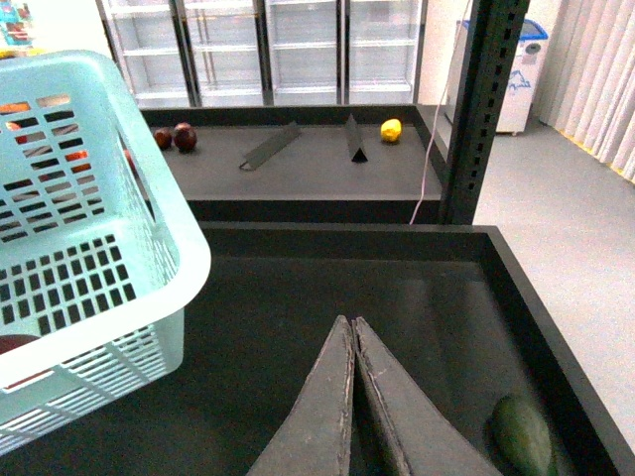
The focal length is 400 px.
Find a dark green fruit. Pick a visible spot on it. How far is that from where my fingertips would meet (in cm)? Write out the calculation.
Where the fingertips would meet: pixel (348, 331), depth ≈ 10.0 cm
Dark green fruit: pixel (521, 435), depth ≈ 44.2 cm
Forward = object depth − fingertip depth = 44.2 − 10.0 = 34.2 cm
Right of the fingertips ≈ 22.2 cm
Down from the fingertips ≈ 19.6 cm
Total distance = √(forward² + right² + down²) = √(34.2² + 22.2² + 19.6²) = 45.2 cm
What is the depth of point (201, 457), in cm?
46.4
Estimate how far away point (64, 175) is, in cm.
42.1
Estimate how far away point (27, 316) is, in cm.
39.8
